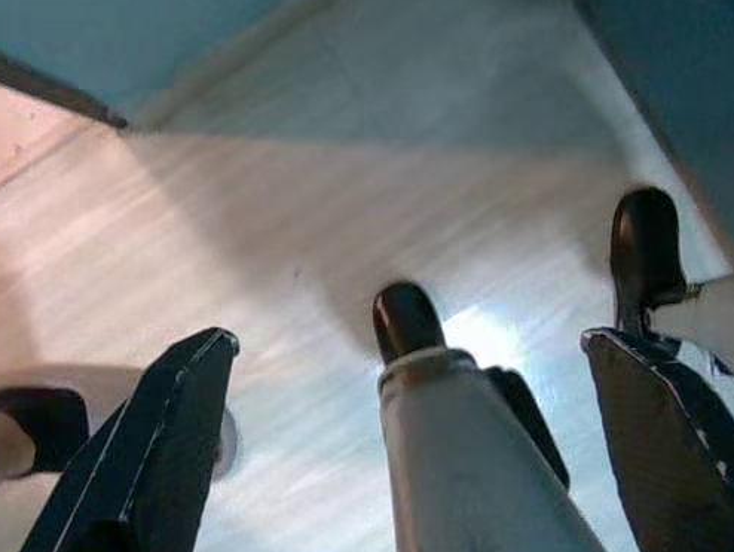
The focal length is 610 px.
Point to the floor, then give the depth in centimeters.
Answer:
(333, 165), 62.7 centimeters

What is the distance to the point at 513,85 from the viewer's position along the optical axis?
616mm

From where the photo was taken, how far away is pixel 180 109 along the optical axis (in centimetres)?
61.6

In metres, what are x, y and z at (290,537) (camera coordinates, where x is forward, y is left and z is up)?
(0.680, 0.085, -0.290)

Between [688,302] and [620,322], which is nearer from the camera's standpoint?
[688,302]

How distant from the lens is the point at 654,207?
617 mm

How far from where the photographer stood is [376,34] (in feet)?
1.991

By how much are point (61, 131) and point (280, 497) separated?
0.453 metres

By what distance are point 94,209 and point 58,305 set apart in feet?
0.360

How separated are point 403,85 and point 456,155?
3.59 inches

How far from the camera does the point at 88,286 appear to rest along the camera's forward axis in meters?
0.634

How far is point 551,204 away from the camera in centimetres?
64.3

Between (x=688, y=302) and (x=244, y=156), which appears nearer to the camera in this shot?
(x=688, y=302)

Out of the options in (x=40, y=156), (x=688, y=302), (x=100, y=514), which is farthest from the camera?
(x=40, y=156)

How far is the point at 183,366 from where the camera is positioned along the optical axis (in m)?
0.092

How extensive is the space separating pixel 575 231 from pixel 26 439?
59.0 centimetres

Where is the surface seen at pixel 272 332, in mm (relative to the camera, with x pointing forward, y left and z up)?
(644, 100, -59)

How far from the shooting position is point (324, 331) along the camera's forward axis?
2.123ft
